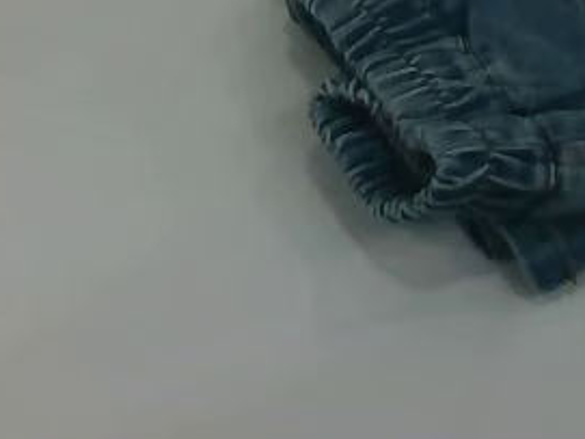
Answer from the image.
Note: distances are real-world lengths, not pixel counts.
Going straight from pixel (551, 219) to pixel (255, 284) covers 10.8 cm.
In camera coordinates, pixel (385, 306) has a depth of 47.2 cm.
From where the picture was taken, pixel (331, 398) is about 45.5 cm away.
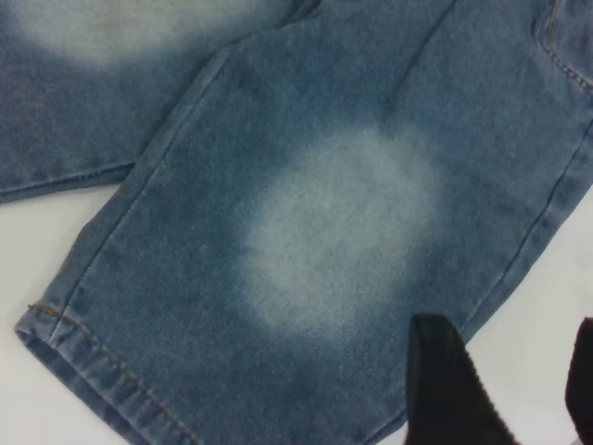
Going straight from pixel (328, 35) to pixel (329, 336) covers 20.1 cm.
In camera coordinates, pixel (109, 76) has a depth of 35.0 cm.
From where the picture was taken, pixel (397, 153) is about 38.0 cm away.
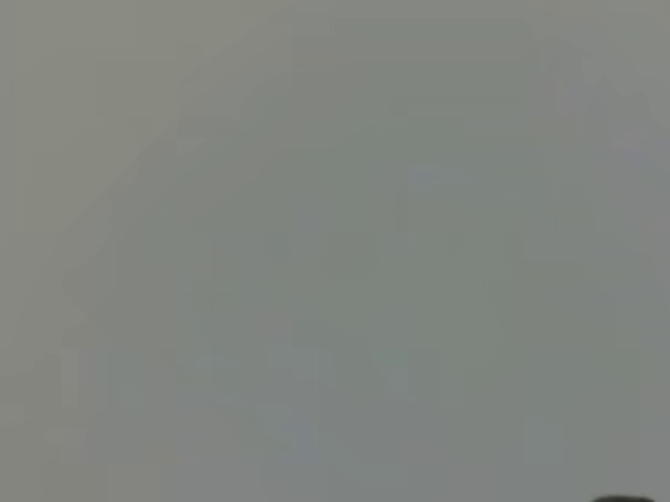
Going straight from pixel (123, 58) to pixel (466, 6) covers 10.1 cm.
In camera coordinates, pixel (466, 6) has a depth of 33.2 cm.
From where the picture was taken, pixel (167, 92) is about 33.2 cm away.
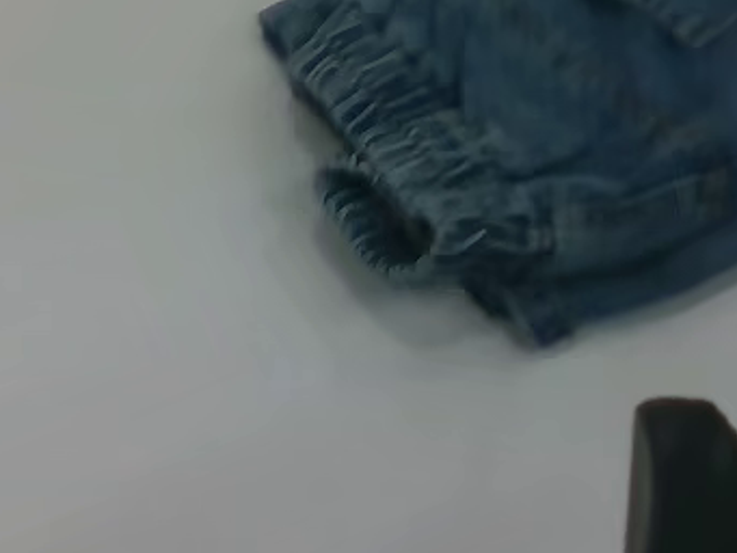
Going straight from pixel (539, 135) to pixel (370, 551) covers 16.4 cm.
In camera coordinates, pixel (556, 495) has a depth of 46.7 cm.
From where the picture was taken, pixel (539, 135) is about 49.5 cm away.
